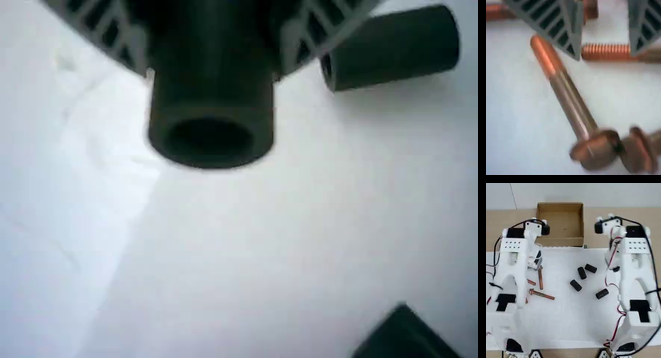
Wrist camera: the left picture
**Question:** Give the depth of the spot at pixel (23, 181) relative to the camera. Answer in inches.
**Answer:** It's about 8.4 inches away.

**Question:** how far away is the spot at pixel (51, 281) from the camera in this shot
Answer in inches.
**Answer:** Maybe 9.5 inches.

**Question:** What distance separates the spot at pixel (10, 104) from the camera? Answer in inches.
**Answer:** Close to 7.7 inches.

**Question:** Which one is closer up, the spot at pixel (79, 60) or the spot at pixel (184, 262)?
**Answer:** The spot at pixel (79, 60).

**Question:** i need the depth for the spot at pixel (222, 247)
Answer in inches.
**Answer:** Estimated at 9.2 inches.

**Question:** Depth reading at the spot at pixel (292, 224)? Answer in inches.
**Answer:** The camera is 9.0 inches from the spot at pixel (292, 224).

